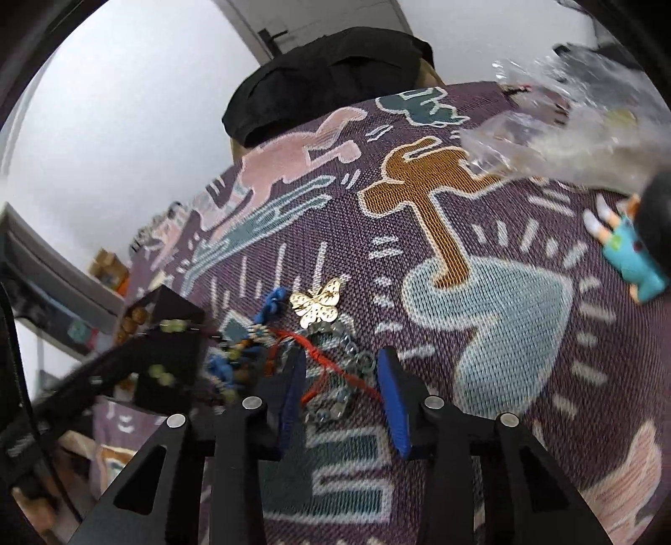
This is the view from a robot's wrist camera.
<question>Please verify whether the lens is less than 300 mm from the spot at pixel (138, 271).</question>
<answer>no</answer>
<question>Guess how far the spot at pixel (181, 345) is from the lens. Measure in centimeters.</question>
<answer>approximately 20.4 cm</answer>
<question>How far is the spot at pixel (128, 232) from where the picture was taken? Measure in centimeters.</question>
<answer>approximately 161.9 cm</answer>
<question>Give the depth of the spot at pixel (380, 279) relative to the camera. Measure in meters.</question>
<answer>approximately 0.177 m</answer>
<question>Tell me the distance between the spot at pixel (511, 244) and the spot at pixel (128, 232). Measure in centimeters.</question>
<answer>approximately 245.8 cm</answer>
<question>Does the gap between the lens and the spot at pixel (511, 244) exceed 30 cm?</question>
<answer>no</answer>
